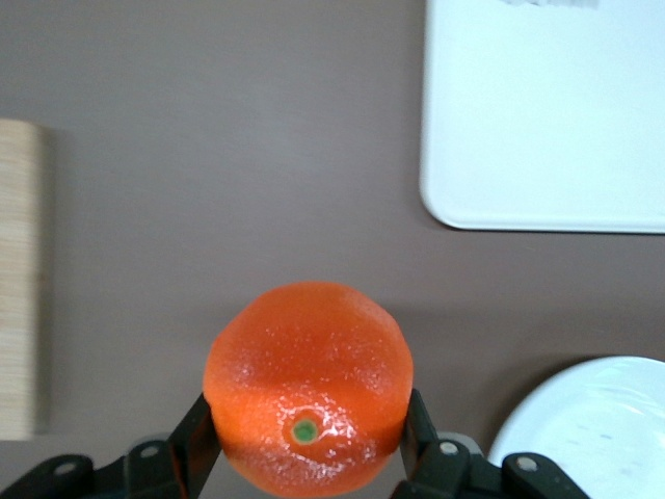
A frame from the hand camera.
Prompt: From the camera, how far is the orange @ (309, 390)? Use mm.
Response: 126

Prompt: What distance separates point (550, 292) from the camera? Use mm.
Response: 343

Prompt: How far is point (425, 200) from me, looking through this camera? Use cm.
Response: 33

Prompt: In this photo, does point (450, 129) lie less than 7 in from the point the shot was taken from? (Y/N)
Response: N

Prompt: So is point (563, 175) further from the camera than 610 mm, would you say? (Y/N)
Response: N

